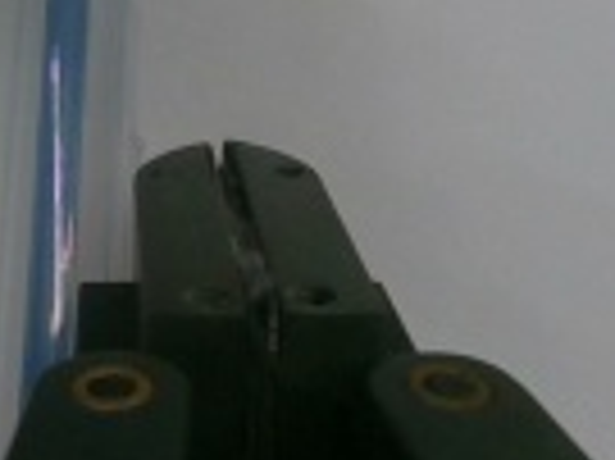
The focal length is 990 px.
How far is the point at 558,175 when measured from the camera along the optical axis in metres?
0.20

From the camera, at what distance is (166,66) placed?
18.0 centimetres

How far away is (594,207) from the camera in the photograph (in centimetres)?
19.7

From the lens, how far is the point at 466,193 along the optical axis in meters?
0.19

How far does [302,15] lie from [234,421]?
4.85 inches

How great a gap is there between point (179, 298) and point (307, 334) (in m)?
0.01

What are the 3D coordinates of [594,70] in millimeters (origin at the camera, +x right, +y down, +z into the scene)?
(55, -31, 204)

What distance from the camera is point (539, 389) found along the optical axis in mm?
185

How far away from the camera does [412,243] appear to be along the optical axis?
0.19 metres

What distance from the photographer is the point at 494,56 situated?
0.20 metres

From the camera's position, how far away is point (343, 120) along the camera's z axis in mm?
189

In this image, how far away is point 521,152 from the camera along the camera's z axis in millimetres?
196

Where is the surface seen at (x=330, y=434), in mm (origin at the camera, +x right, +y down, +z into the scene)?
(1, 16, 83)

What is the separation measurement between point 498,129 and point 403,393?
0.13 m

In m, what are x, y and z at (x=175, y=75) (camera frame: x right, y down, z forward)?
(-0.025, -0.029, 0.181)
